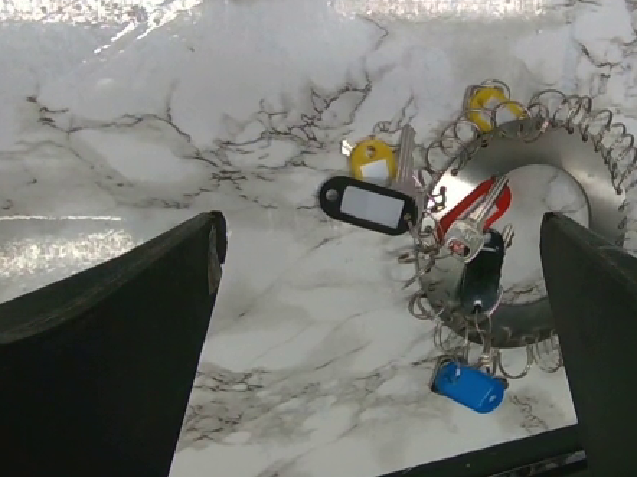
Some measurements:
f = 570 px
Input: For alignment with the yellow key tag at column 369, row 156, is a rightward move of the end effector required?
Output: no
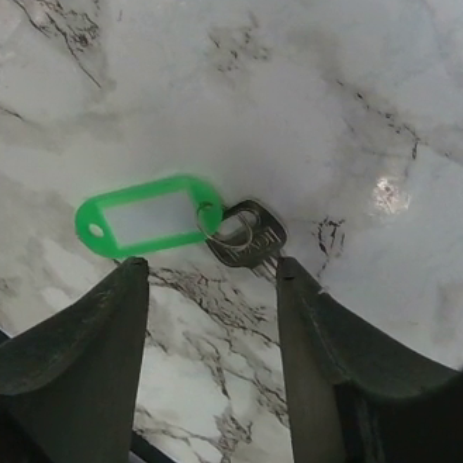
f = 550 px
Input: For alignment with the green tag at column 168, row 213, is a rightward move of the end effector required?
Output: no
